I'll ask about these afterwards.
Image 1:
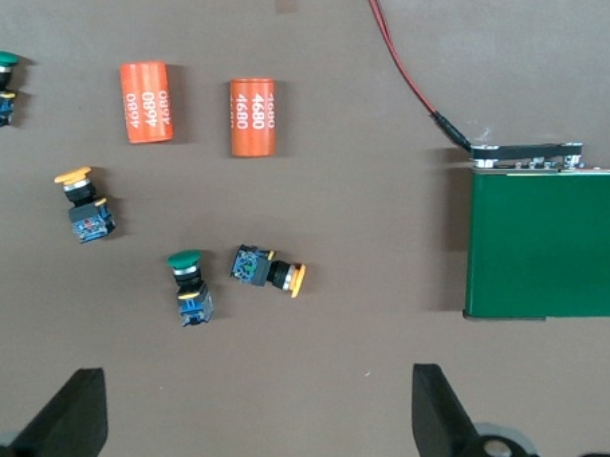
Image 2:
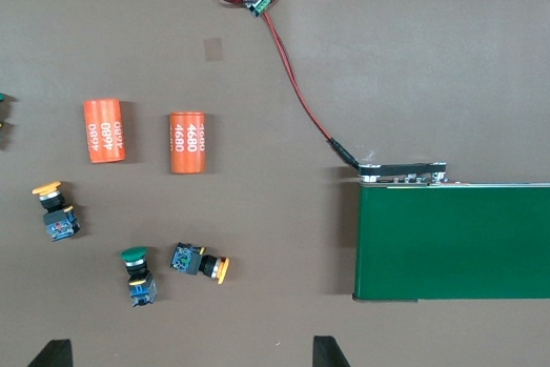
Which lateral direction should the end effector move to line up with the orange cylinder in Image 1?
Left.
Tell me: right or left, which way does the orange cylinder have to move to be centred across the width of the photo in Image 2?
Right.
